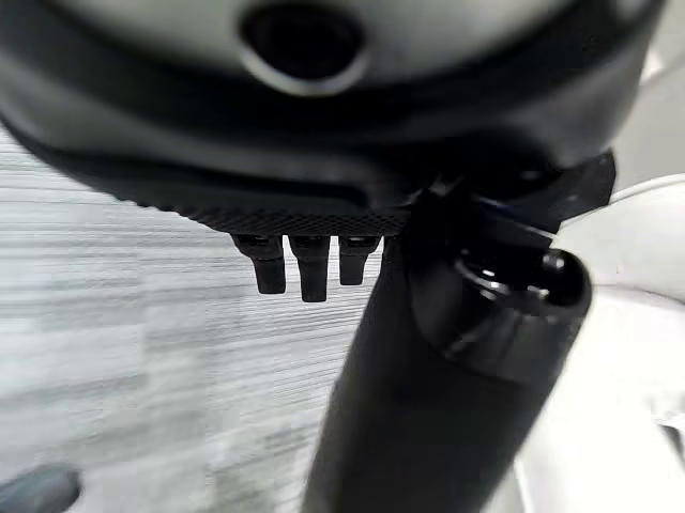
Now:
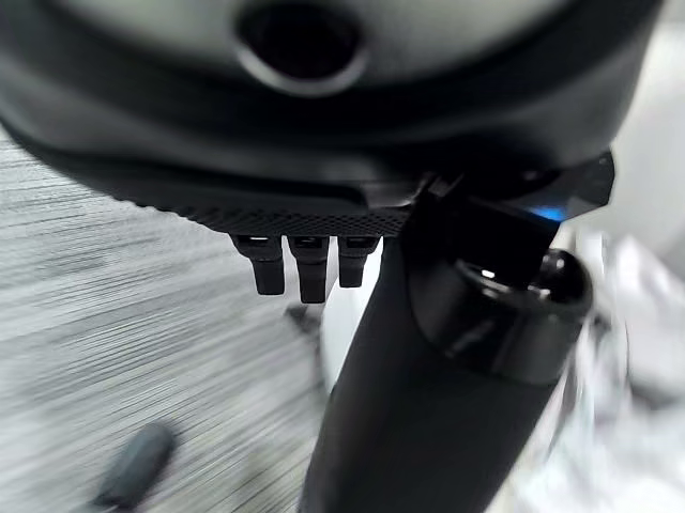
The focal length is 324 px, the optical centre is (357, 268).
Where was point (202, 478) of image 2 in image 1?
[272, 448]
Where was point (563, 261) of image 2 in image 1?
on the gripper
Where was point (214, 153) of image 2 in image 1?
on the gripper
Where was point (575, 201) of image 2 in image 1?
on the gripper
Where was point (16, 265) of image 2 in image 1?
[168, 240]
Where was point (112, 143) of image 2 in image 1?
on the gripper
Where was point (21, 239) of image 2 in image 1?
[175, 221]
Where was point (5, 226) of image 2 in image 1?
hidden
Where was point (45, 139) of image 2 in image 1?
on the gripper
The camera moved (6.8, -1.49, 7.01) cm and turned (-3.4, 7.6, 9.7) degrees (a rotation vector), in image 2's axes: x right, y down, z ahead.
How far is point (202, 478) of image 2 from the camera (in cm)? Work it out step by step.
In image 1: (272, 448)
Lens distortion: small
Without the rotation = (272, 448) rotated by (3.4, -7.6, -9.7) degrees = (259, 445)
Parallax in x = 259 − 202 = 57 px
Pixels from centre = 259 − 357 = -98 px
Depth = (focal length × move right − pixels from centre × move ahead) ÷ parallax = (324 × 6.8 − (-98) × 7.01) ÷ 57 = (2203.2 − (-686.98)) ÷ 57 = 2890.18 ÷ 57 = 50.7 cm
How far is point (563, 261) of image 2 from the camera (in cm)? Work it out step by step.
In image 1: it moves with the camera, so can't triangulate
Depth ≈ 6.0 cm
